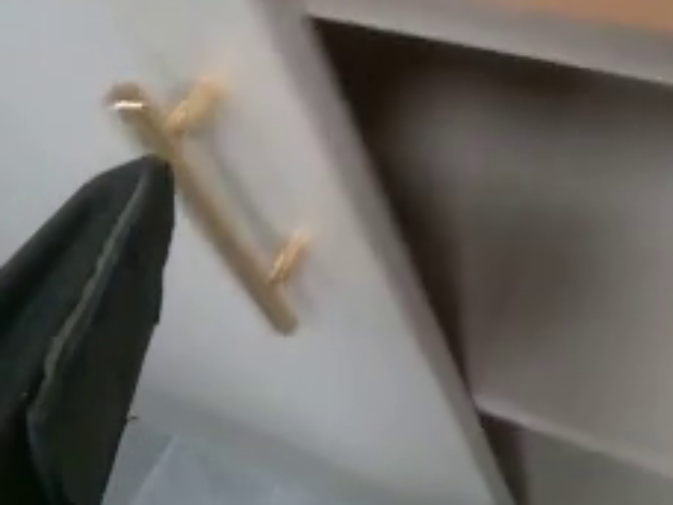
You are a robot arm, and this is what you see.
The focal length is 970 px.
the point at <246, 231> z-depth - 39.8cm
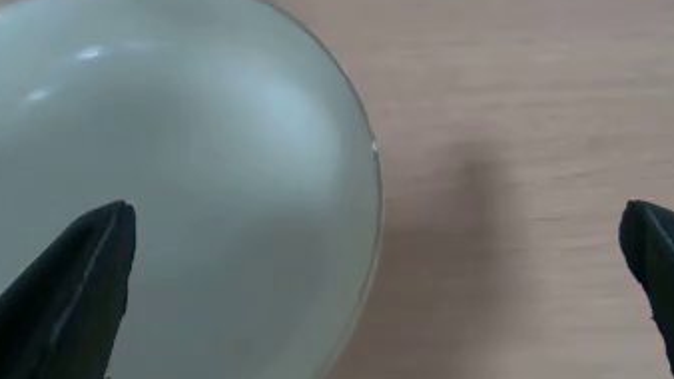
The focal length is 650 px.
the dish at <168, 166> z-depth - 19.0cm
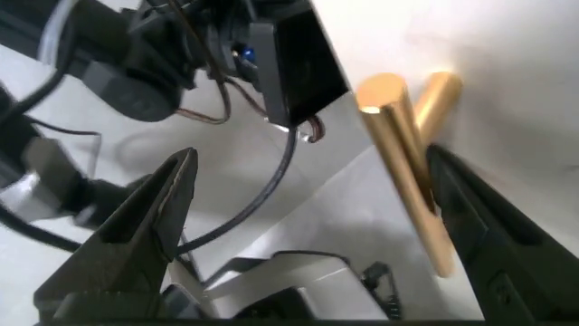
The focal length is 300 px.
the point at <360, 146> z-depth - 87.9cm
